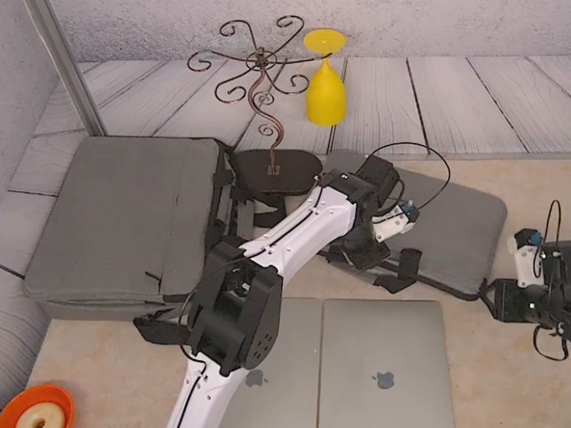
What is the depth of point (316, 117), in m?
1.06
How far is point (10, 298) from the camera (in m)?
0.90
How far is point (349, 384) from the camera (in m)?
0.88
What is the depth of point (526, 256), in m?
0.85
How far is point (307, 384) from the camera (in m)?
0.89
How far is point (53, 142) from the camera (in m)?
1.04
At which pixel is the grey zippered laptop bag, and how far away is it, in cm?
(132, 225), 101.4 cm
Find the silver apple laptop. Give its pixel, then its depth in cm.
(266, 426), 113.1 cm
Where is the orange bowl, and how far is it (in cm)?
(6, 420), 81.7 cm
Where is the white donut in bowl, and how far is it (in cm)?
(38, 427), 81.7 cm
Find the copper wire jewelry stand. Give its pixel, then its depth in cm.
(272, 170), 118.8 cm
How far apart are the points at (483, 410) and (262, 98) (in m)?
0.67
